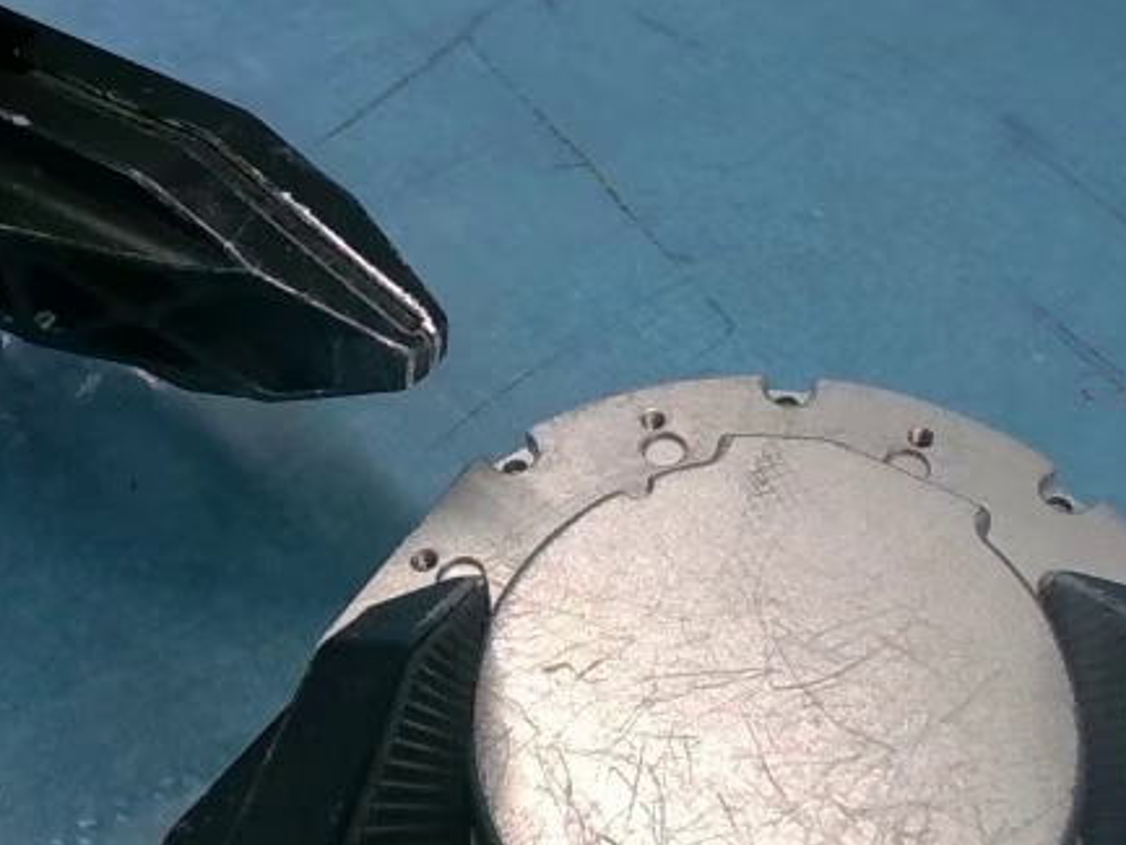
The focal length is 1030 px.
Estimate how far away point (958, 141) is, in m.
0.214
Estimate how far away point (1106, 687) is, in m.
0.090
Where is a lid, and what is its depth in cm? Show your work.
Pixel: (773, 742)
Edge pixels: (487, 814), (1059, 658)
Apparent span = √((1059 − 487)² + (814 − 658)²) = 593 px
Actual span ≈ 5.4 cm
Depth = focal length × actual span / apparent span = 1030 × 5.4 / 593 = 9.4 cm
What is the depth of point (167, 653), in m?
0.140
